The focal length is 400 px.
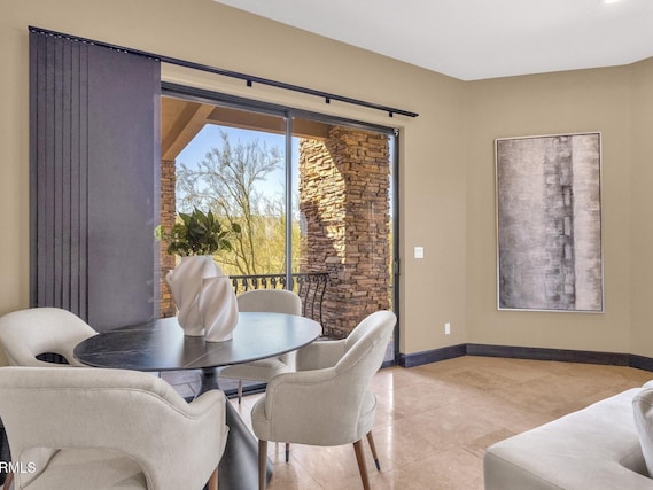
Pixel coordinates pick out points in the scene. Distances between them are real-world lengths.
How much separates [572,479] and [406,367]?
313 centimetres

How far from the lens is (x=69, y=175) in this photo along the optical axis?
8.00ft

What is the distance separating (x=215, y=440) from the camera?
56.5 inches

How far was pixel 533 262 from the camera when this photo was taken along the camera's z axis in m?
4.25

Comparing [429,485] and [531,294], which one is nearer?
[429,485]

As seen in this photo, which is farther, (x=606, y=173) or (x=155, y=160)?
(x=606, y=173)

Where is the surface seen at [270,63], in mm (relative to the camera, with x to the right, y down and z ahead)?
(-457, -1469, 3212)

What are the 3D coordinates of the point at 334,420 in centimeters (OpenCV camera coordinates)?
(3, 73, 165)

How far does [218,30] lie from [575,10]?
2768 millimetres

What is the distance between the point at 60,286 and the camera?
7.87ft

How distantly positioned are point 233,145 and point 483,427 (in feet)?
9.05

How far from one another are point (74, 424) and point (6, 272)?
1759mm

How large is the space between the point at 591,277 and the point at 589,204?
744mm

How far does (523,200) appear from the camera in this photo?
429cm

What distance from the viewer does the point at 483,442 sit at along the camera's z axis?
246 cm

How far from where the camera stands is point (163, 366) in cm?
150

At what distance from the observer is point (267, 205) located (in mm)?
3340

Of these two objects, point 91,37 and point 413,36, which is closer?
point 91,37

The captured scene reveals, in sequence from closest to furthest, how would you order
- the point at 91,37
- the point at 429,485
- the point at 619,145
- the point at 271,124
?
1. the point at 429,485
2. the point at 91,37
3. the point at 271,124
4. the point at 619,145

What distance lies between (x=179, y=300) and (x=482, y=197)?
359 centimetres

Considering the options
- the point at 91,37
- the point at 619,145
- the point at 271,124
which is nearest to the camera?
the point at 91,37

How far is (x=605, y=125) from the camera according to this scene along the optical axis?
13.5ft

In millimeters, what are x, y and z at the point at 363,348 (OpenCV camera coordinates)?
(150, 423, 1628)
